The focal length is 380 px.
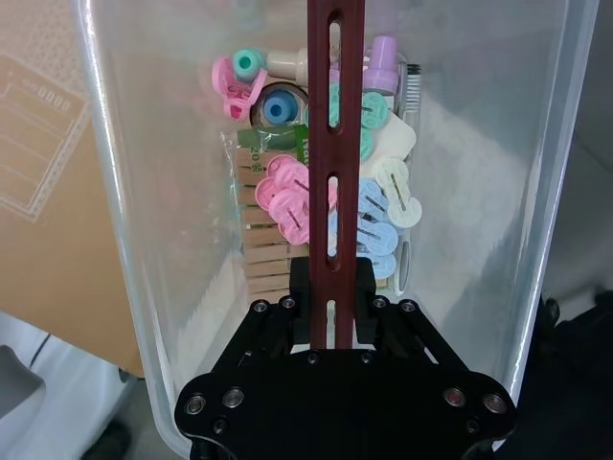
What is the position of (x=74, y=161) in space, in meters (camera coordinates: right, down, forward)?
(-0.290, -0.088, 0.470)

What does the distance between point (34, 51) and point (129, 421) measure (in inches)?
39.48

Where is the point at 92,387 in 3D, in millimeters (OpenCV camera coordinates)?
(-447, 331, 786)

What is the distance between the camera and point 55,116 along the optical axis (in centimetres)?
45.7

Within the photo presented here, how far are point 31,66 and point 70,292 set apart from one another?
0.285 m

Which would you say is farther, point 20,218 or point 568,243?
point 568,243

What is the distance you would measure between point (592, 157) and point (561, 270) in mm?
329

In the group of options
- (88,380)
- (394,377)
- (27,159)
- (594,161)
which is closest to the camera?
(394,377)

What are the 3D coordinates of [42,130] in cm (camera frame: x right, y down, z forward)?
(-32.3, -12.3, 45.9)

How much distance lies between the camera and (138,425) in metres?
1.077

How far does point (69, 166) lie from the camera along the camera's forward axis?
0.471 meters

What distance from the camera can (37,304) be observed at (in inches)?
19.69

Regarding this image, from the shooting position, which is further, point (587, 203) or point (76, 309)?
point (587, 203)

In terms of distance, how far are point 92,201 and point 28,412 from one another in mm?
322

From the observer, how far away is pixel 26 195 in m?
0.472

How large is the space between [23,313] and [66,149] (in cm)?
23.0

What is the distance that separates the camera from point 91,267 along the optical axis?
0.499m

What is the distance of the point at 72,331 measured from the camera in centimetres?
51.3

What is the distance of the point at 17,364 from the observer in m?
0.534

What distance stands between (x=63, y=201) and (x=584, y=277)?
1318mm

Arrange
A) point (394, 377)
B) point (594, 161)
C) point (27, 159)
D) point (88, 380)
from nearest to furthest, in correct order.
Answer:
1. point (394, 377)
2. point (27, 159)
3. point (88, 380)
4. point (594, 161)

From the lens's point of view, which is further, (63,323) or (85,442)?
(85,442)

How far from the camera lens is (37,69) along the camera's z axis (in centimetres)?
44.5
